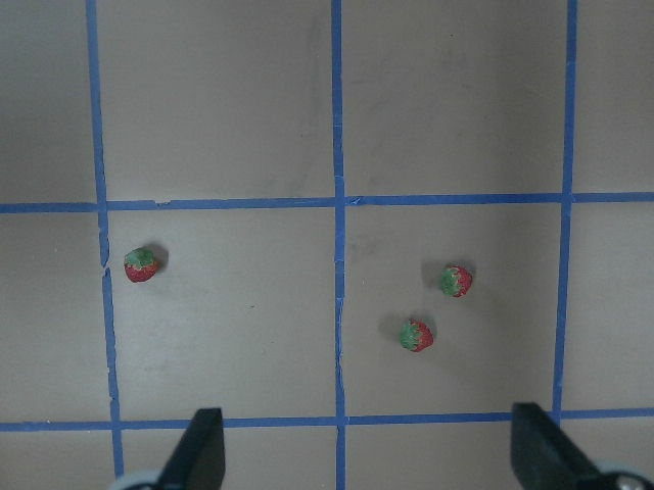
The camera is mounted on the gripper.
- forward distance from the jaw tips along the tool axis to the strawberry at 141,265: 31 cm
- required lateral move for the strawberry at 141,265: Left
